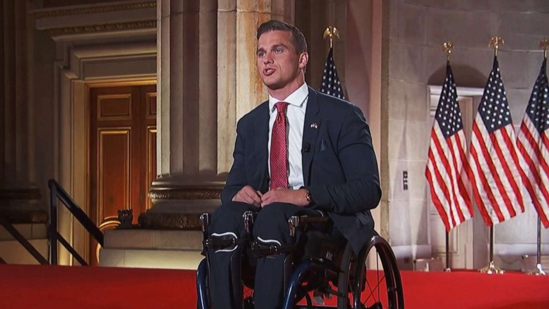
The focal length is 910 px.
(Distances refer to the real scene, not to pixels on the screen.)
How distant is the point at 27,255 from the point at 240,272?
8471 millimetres

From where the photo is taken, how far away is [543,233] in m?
11.5

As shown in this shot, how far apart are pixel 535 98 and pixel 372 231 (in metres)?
7.37

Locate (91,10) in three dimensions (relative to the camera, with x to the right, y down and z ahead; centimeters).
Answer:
(-223, -176, 1108)

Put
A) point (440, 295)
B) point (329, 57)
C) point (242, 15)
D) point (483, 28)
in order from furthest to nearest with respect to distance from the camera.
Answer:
point (483, 28) → point (329, 57) → point (242, 15) → point (440, 295)

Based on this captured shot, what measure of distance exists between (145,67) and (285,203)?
8318 millimetres

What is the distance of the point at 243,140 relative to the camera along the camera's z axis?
3.47 m

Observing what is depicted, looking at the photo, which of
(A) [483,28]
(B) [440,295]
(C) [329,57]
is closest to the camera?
(B) [440,295]

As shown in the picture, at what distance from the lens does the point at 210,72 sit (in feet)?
26.7

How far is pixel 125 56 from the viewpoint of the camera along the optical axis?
11.2m

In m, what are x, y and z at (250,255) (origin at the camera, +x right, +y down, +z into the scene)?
(-0.08, 0.34, 3.05)

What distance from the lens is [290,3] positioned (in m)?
8.34

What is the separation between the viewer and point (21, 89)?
37.4ft

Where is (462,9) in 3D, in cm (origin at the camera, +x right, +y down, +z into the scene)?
(234, -180, 1130)

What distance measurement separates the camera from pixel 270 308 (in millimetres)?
2906

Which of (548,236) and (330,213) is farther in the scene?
(548,236)

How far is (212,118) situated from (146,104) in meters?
3.58

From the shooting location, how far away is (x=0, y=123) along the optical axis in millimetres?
11383

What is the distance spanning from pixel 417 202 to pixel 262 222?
26.9 ft

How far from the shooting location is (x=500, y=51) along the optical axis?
451 inches

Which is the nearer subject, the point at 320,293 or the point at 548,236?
the point at 320,293

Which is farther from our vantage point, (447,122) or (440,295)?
(447,122)

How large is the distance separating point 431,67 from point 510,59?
1127 mm
